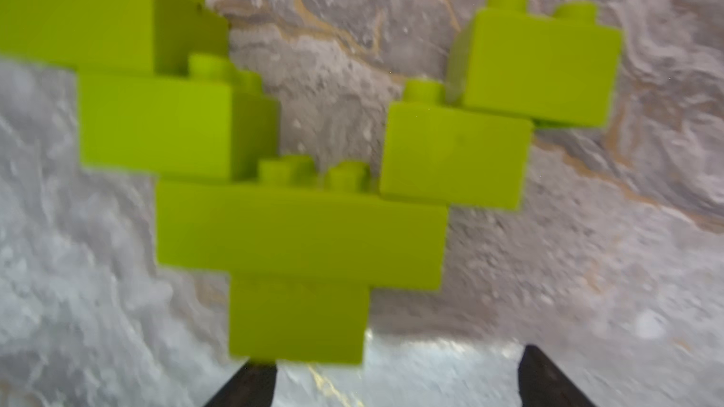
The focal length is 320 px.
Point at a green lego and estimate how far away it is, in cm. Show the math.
Position in the image: (454, 153)
Edge pixels: (385, 136), (526, 153)
Span in the image = √((526 − 385)² + (153 − 136)²) = 142 px
Real span ≈ 3.2 cm
Distance from the camera = focal length × real span ÷ span in the image = 320 × 3.2 ÷ 142 = 7.2 cm
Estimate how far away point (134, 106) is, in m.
0.067
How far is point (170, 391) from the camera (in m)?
0.111
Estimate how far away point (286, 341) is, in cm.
7.8
